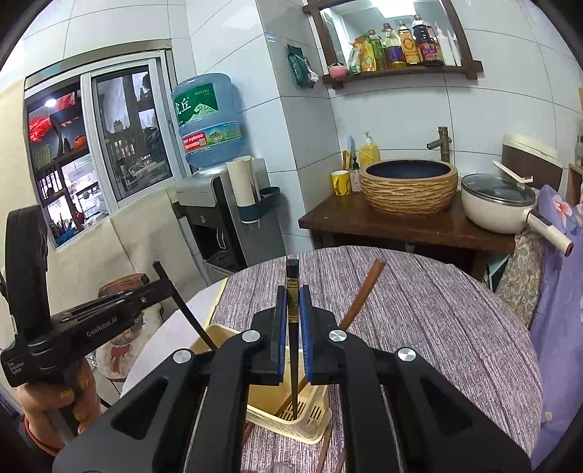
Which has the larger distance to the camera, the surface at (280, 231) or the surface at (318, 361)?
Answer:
The surface at (280, 231)
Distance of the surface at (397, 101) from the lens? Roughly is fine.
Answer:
80 centimeters
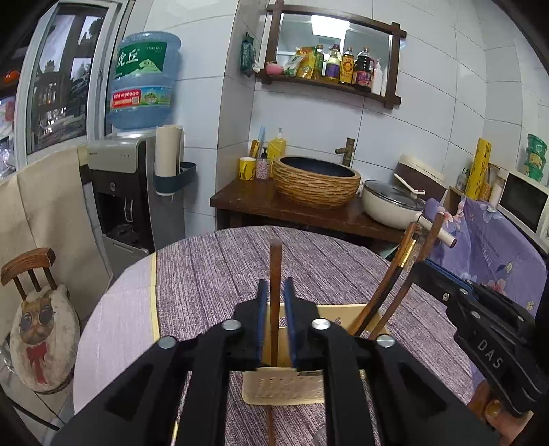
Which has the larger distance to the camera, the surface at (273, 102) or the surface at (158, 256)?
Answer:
The surface at (273, 102)
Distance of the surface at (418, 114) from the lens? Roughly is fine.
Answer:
84 centimeters
